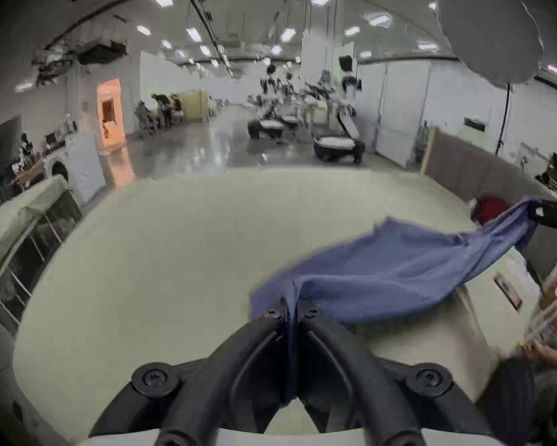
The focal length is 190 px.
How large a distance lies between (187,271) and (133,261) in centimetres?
17.9

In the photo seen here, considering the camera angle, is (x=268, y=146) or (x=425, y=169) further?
(x=268, y=146)

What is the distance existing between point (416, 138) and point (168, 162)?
12.540ft

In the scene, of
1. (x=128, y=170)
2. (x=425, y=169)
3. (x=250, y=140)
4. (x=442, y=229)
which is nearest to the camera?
(x=442, y=229)

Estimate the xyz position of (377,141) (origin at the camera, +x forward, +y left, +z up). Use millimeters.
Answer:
(2951, -1778, 1467)

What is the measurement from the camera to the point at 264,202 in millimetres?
672

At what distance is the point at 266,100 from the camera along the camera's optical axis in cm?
314.7

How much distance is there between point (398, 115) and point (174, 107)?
666.3 centimetres

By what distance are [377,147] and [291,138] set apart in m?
1.719

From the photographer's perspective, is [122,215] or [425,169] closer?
[122,215]

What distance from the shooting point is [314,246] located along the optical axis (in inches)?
19.50

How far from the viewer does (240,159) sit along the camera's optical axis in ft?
8.709

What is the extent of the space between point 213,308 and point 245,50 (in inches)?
322.32

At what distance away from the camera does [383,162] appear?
2.693 metres

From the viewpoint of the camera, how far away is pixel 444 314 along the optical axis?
0.976 ft

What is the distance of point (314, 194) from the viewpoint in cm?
74.2

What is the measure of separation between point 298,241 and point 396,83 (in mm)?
3329

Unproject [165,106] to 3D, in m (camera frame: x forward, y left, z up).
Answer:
(4.719, 3.701, 3.670)

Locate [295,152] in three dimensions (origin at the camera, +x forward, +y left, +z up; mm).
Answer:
(2914, -266, 1122)

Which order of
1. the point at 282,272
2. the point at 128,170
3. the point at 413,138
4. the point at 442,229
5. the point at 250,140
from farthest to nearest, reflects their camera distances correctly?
the point at 250,140 → the point at 128,170 → the point at 413,138 → the point at 442,229 → the point at 282,272

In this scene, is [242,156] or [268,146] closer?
[242,156]

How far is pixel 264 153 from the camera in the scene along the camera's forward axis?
2.903 metres

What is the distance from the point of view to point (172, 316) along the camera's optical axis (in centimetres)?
31.3
